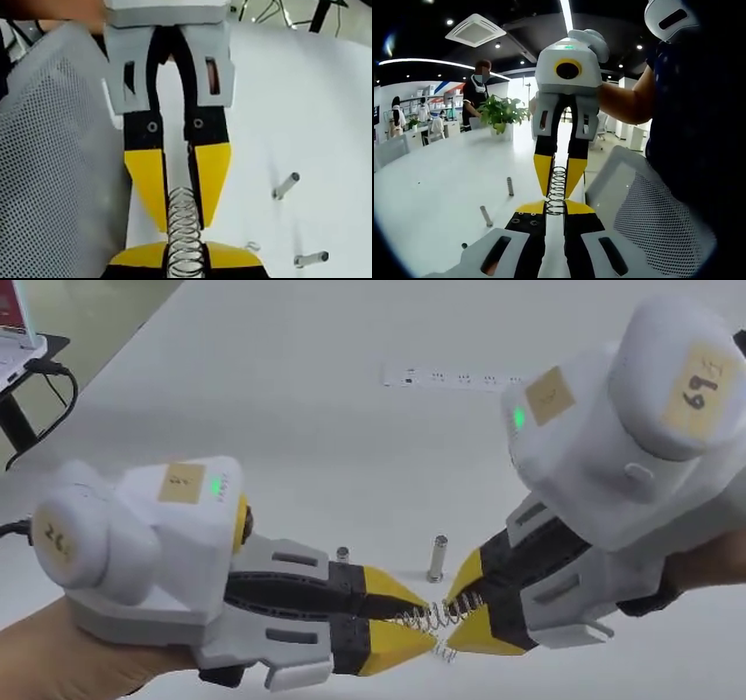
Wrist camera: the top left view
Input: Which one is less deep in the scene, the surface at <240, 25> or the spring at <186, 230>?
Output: spring at <186, 230>
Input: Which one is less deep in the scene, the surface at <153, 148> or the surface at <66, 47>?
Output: surface at <153, 148>
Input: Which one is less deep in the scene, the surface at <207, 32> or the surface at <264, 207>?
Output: surface at <207, 32>
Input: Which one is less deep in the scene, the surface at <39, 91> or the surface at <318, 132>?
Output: surface at <39, 91>
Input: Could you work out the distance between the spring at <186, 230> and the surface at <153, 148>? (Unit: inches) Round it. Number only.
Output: 2
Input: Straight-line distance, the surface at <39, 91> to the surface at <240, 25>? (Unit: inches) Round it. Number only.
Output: 19
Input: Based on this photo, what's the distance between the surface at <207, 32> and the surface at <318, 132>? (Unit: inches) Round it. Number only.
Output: 11
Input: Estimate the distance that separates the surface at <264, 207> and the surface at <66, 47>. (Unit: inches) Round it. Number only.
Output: 12
